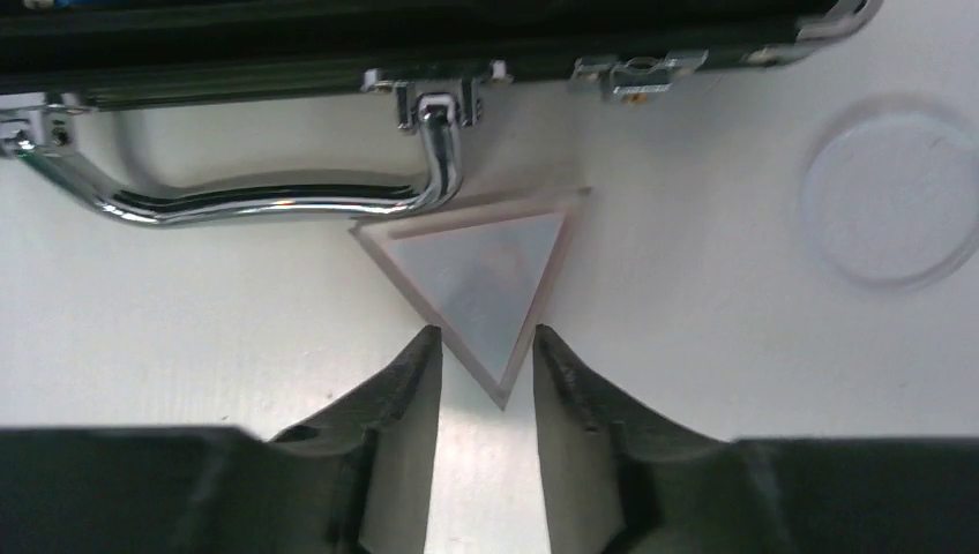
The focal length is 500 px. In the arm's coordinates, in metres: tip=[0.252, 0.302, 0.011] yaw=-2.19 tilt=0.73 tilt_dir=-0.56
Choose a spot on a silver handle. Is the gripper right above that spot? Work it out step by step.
Silver handle: at (35, 129)
Where the gripper would land: (488, 331)
Gap right in the image ≈ -0.109 m
Gap up in the image ≈ 0.056 m
Image right, in the arm's axes = (cos(yaw), sin(yaw)) = (cos(-2.19), sin(-2.19)) = (-0.580, -0.814)
Image up, in the arm's axes = (-sin(yaw), cos(yaw)) = (0.814, -0.580)
Move = gap right × image right + gap up × image up = -0.109 × (-0.580, -0.814) + 0.056 × (0.814, -0.580) = (0.109, 0.056) m
New position = tip + move = (0.252, 0.302) + (0.109, 0.056) = (0.361, 0.358) m
Distance to move = √(0.109² + 0.056²) = 0.123 m
Lined up (within 0.02 m)? 0.123 ≥ 0.02, so no
